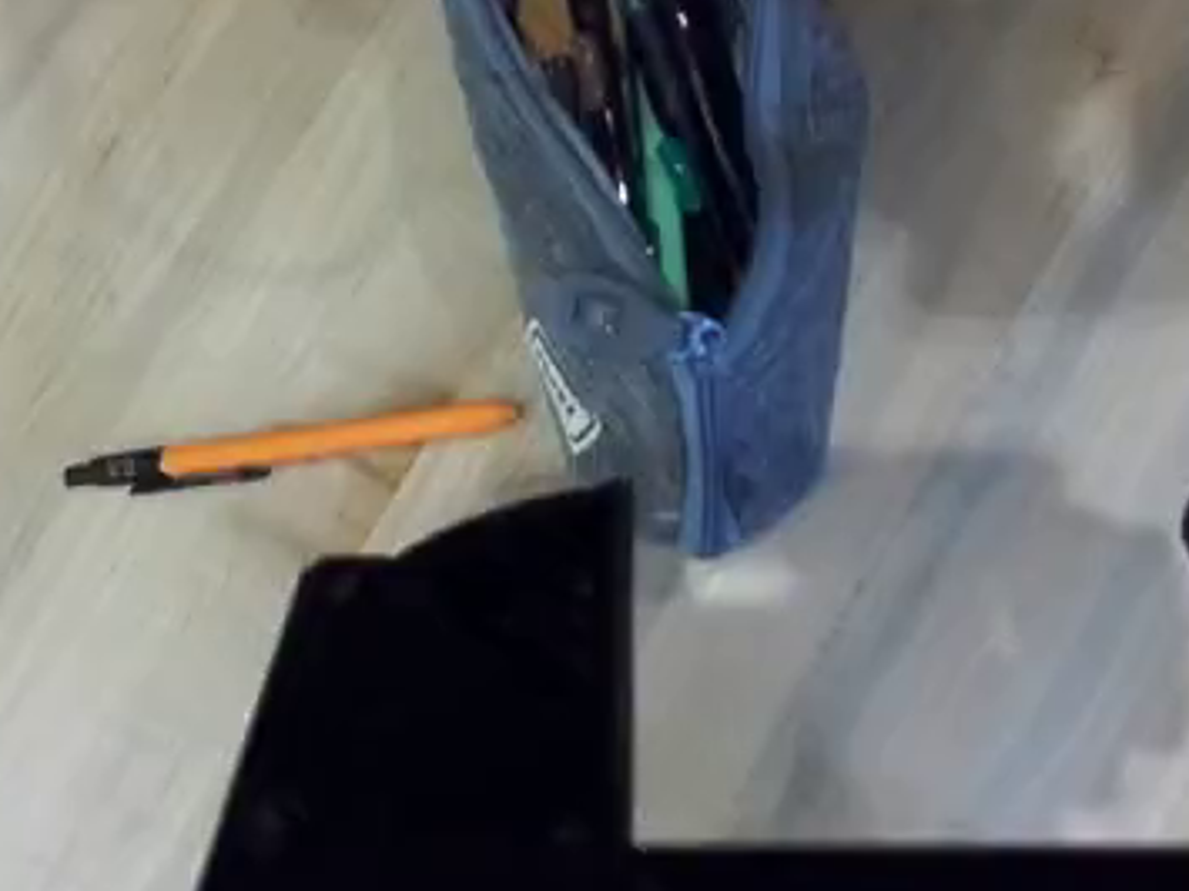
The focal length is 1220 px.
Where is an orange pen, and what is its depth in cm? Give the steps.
Position in the image: (219, 460)
Edges: (69, 484), (516, 416)
Size in the image = sqrt((516 - 69)^2 + (484 - 416)^2) = 452 px
Actual size ≈ 14.4 cm
Distance = focal length * actual size / size in the image = 1220 * 14.4 / 452 = 38.9 cm
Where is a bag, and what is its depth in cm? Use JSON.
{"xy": [688, 393], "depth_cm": 29.9}
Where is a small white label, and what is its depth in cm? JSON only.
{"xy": [574, 420], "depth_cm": 34.3}
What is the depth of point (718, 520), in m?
0.335
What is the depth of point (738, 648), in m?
0.373
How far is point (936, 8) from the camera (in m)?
0.394
